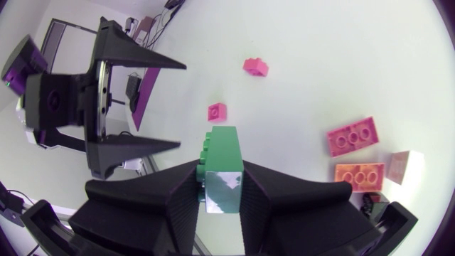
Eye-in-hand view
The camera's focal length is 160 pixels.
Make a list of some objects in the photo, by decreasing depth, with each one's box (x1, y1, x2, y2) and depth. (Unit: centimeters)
1. pink toy brick: [208, 103, 227, 122], 30.2 cm
2. pink toy brick: [243, 58, 269, 77], 24.4 cm
3. pink toy brick: [327, 117, 379, 157], 12.9 cm
4. black plastic part: [87, 134, 180, 180], 11.4 cm

